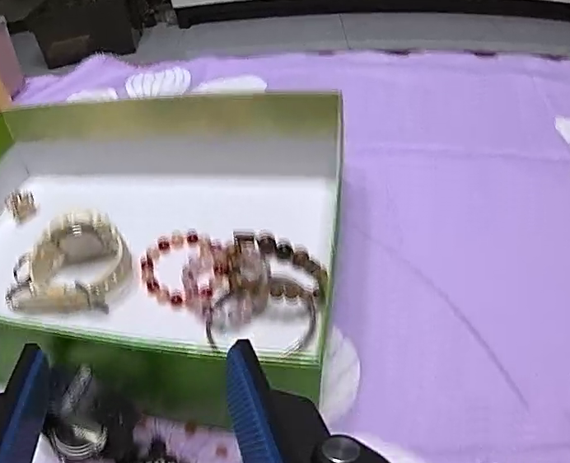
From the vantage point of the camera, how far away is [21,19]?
2339 millimetres

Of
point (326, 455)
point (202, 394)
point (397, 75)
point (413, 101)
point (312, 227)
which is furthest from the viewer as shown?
point (397, 75)

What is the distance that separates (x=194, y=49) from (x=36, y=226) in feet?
4.84

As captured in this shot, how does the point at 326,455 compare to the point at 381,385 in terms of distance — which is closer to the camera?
the point at 326,455

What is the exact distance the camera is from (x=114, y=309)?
297mm

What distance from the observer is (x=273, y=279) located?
11.52 inches

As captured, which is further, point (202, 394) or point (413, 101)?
point (413, 101)

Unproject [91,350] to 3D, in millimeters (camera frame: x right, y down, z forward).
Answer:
(-80, 51, 199)

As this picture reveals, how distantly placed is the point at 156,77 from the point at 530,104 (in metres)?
0.40

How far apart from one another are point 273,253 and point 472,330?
13.1 centimetres

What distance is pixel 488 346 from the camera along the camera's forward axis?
267 mm

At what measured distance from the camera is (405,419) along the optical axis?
239 millimetres

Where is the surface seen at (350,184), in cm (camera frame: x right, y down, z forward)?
(4.9, -3.4, 37.5)

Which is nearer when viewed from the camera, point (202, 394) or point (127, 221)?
point (202, 394)

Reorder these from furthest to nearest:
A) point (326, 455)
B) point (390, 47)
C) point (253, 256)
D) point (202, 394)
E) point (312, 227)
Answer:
point (390, 47), point (312, 227), point (253, 256), point (202, 394), point (326, 455)

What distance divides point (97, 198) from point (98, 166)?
0.03 meters

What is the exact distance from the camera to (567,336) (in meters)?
0.27

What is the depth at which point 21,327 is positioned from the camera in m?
0.20

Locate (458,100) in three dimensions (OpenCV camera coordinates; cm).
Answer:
(17.2, -12.1, 45.7)

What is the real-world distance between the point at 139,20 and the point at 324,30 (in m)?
0.71

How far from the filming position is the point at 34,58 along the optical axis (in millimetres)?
1833

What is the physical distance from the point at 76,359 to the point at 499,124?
392mm

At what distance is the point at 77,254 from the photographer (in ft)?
1.06
